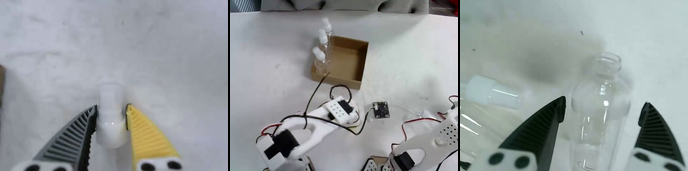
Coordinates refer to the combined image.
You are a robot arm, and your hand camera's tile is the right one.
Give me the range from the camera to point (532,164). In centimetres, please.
~7.1cm

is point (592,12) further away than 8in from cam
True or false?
false

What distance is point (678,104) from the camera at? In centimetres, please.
~13.6cm

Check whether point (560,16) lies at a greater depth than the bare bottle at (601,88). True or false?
false

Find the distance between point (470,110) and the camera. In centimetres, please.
~16.6cm

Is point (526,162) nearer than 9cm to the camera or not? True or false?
true

